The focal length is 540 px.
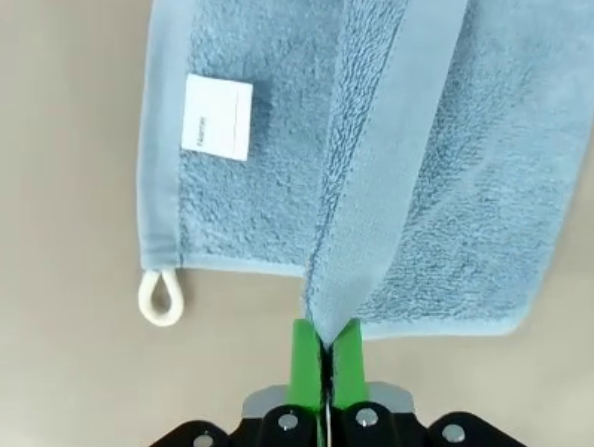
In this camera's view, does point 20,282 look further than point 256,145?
Yes

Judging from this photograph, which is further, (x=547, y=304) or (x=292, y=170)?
(x=547, y=304)

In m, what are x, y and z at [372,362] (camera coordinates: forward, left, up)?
(0.265, -0.038, -0.071)

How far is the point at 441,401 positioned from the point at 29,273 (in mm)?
228

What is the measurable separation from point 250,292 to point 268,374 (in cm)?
4.8

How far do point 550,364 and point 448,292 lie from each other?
80 millimetres

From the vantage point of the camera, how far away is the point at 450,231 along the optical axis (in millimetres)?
237

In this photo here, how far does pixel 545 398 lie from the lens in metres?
0.27

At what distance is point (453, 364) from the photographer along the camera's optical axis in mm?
265

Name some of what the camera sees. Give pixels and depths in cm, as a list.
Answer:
- white label (221,116): 22.2 cm

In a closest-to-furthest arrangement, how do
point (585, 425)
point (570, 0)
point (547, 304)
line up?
1. point (570, 0)
2. point (547, 304)
3. point (585, 425)

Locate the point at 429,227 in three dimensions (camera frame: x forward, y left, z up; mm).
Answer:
(236, -59, -2)

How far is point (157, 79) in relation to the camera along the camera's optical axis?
0.716ft

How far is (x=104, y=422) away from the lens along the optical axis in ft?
0.94

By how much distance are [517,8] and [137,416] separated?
283 millimetres

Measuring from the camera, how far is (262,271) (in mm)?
249

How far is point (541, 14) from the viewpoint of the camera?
0.20m

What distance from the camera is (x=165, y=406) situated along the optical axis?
0.28 meters
